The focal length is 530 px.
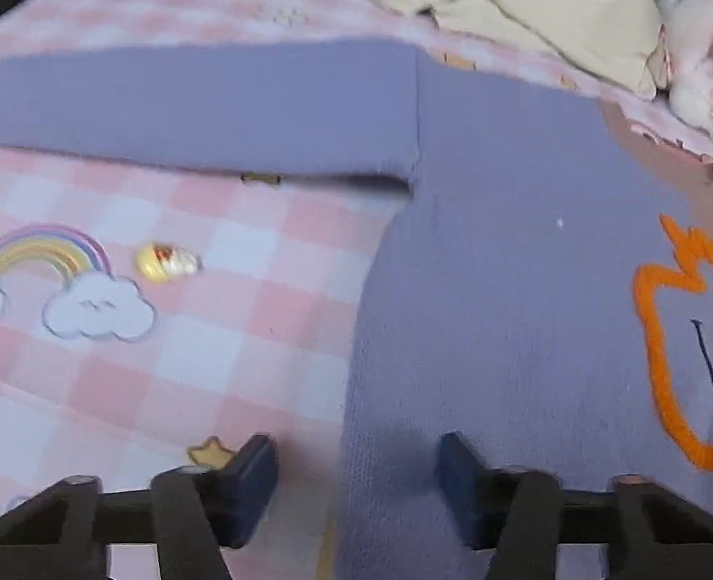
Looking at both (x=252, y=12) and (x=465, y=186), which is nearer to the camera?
(x=465, y=186)

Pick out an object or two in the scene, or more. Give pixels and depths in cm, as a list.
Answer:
- two-tone sweater [500, 267]: 22.8 cm
- pink checked sheet [3, 375]: 15.5 cm
- small yellow toy [168, 260]: 20.0 cm
- lilac sleeve [174, 113]: 25.6 cm

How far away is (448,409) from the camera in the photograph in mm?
172

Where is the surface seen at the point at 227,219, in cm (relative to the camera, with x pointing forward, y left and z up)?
(22.0, 5.5, 3.0)

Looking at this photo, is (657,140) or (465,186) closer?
(465,186)

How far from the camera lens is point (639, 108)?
0.411 metres

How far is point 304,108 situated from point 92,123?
113mm

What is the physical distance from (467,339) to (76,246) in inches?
6.29

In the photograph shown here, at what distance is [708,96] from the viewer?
15.74 inches

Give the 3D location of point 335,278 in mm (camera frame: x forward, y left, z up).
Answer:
(212, 8, 5)

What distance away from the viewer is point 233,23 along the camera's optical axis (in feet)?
1.098

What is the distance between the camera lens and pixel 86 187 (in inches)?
8.44

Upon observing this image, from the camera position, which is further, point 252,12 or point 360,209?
point 252,12

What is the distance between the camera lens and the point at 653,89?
42.7cm

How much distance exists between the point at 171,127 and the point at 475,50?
10.15 inches

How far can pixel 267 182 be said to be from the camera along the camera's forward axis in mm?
239

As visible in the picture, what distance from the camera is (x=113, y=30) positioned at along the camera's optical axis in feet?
1.003

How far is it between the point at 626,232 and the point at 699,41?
0.944 ft
